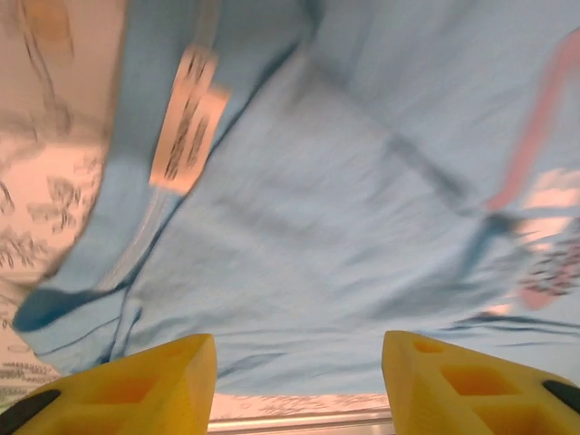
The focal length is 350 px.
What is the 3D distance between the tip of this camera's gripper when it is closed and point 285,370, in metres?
0.136

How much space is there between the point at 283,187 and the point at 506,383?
0.327 ft

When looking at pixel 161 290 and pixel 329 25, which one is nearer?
pixel 329 25

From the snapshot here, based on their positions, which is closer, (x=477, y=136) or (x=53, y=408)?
(x=53, y=408)

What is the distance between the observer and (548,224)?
19.7cm

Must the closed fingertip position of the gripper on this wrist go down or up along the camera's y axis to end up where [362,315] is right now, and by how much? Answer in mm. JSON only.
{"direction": "down", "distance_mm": 22}

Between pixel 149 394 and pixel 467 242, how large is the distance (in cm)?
17.6

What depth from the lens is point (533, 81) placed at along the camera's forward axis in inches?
5.63

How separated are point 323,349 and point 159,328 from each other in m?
0.097

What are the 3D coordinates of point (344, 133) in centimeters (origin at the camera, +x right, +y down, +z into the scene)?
(2.0, -3.3, 13.6)

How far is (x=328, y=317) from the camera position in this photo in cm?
19.7

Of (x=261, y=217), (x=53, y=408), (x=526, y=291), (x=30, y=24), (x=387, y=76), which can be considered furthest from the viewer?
(x=526, y=291)

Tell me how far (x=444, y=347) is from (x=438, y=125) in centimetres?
9.7

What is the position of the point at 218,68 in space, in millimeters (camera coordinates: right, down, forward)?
(-24, -48, 113)

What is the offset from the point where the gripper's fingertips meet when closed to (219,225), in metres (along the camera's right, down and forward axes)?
(-0.032, -0.031, 0.052)

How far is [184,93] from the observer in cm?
11.4

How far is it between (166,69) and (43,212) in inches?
2.71

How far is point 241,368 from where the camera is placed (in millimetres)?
204

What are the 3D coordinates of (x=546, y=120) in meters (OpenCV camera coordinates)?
(0.113, -0.043, 0.156)

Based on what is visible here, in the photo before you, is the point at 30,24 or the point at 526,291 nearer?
the point at 30,24

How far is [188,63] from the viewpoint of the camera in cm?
11.0

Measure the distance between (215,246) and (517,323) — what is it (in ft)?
0.756

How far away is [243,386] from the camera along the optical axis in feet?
0.707

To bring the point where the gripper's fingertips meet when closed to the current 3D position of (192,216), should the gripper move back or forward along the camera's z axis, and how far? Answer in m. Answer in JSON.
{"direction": "forward", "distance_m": 0.047}

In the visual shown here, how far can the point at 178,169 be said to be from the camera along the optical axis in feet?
0.421

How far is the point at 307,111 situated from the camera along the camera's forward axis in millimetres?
128

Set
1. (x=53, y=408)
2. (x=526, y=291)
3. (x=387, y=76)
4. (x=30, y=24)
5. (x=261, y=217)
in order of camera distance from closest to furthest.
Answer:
(x=53, y=408) < (x=30, y=24) < (x=387, y=76) < (x=261, y=217) < (x=526, y=291)
